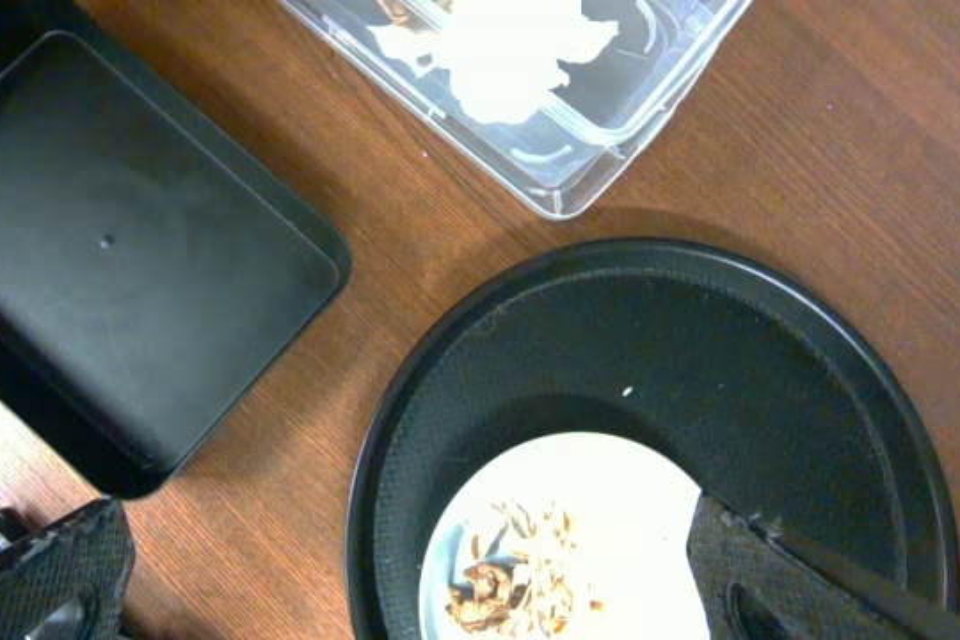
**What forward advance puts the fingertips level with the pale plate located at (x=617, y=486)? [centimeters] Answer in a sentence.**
In the gripper's forward direction, the gap from the tips to the pale plate located at (x=617, y=486) measures 20 centimeters.

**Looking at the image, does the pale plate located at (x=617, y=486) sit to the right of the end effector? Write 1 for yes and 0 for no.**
1

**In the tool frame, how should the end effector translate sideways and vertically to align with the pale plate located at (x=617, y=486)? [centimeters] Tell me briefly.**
Shift 12 centimeters to the right and 17 centimeters down.

